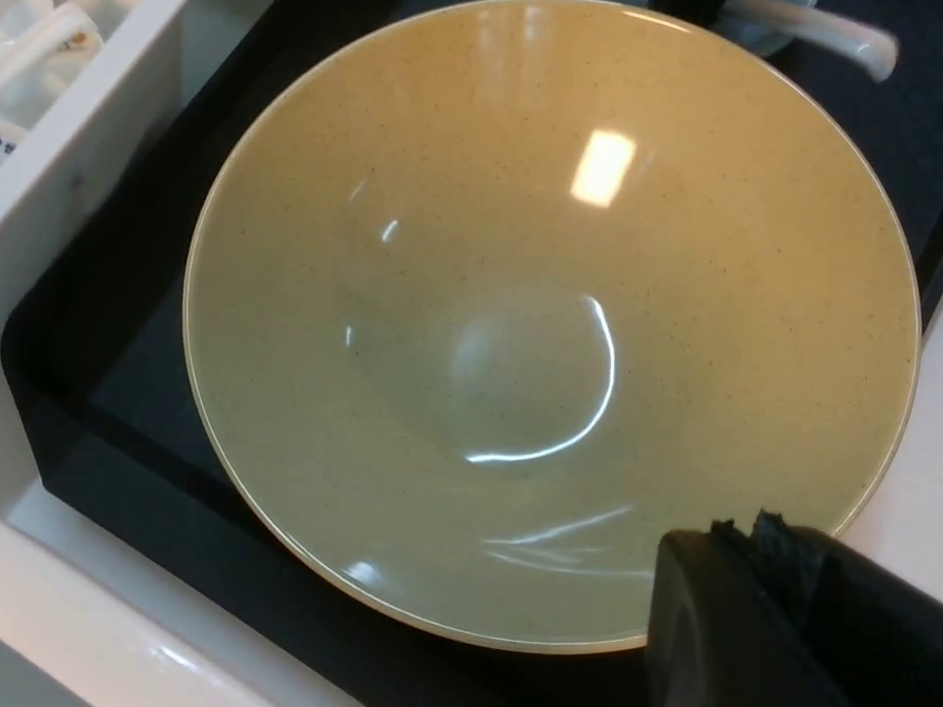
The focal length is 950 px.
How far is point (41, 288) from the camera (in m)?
0.384
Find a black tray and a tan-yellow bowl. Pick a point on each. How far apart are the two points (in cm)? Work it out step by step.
Black tray: pixel (122, 320), depth ≈ 39.2 cm
Tan-yellow bowl: pixel (540, 308), depth ≈ 37.0 cm
Offset in the image plane ≈ 16.9 cm
Depth offset = 39.2 - 37.0 = 2.2 cm
Distance = √(offset in the image plane² + depth offset²) = √(16.9² + 2.2²) = 17.0 cm
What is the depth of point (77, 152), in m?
0.328
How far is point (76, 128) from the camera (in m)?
0.321
